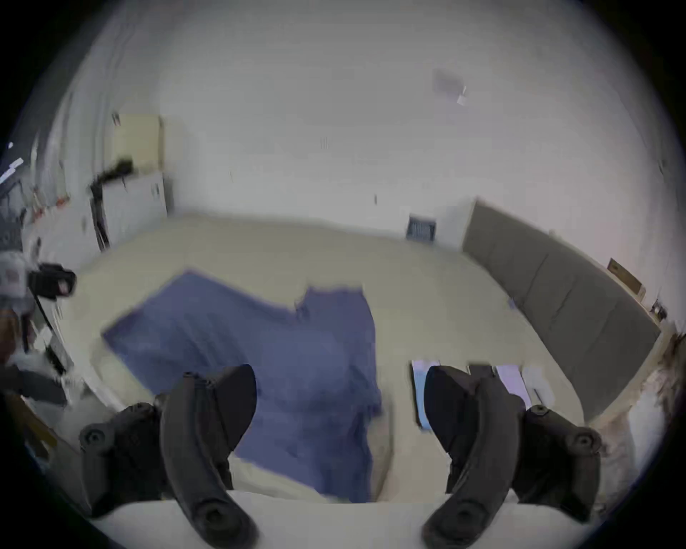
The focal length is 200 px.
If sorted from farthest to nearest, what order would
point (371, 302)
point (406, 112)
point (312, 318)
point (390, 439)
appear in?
point (406, 112) > point (371, 302) > point (312, 318) > point (390, 439)

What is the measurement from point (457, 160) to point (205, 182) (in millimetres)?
1665

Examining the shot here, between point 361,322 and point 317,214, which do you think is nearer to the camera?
point 361,322

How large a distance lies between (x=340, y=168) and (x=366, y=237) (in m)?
0.433

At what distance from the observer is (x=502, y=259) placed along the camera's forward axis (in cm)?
69.0

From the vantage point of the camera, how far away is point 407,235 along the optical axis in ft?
3.959

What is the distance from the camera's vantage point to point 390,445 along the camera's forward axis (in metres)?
0.245

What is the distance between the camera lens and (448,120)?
837 mm

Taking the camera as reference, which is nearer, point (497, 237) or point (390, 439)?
point (390, 439)

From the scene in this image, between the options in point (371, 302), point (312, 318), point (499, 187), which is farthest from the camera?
point (499, 187)

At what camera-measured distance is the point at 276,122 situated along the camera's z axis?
36.90 inches

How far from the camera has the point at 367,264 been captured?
760 mm

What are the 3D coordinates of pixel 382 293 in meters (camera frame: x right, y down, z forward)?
(0.121, 0.056, 0.607)

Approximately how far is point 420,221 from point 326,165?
25.67 inches

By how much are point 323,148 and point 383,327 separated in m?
1.019

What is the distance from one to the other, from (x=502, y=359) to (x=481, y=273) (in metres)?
0.493

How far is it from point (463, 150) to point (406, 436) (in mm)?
1337

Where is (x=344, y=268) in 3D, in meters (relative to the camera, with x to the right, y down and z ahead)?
(0.004, -0.021, 0.708)

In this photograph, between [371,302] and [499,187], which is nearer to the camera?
[371,302]

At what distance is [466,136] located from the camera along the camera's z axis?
863 mm

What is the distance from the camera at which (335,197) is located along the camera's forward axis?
1144 millimetres

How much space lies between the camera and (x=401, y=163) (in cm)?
100.8

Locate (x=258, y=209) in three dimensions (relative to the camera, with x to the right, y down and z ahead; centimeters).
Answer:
(-55.1, -42.6, 121.2)
